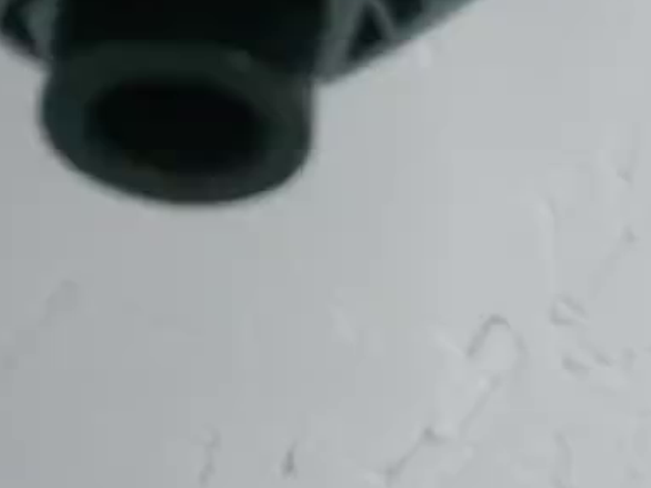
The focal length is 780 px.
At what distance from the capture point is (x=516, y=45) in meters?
0.209

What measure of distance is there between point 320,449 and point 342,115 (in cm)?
8.6

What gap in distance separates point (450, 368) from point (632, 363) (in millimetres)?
47

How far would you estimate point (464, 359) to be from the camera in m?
0.201

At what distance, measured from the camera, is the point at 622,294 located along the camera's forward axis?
202 millimetres

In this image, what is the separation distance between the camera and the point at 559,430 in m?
0.199

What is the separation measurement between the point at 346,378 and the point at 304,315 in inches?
0.76

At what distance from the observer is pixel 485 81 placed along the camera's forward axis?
20.8 centimetres

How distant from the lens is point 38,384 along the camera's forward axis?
0.666ft

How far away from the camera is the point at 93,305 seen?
0.671ft

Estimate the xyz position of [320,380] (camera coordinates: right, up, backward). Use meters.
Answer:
(-0.001, -0.035, -0.202)

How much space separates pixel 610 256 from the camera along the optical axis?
0.203 m

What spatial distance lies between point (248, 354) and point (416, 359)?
0.141 feet

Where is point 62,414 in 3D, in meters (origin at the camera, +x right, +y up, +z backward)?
(-0.065, -0.042, -0.202)
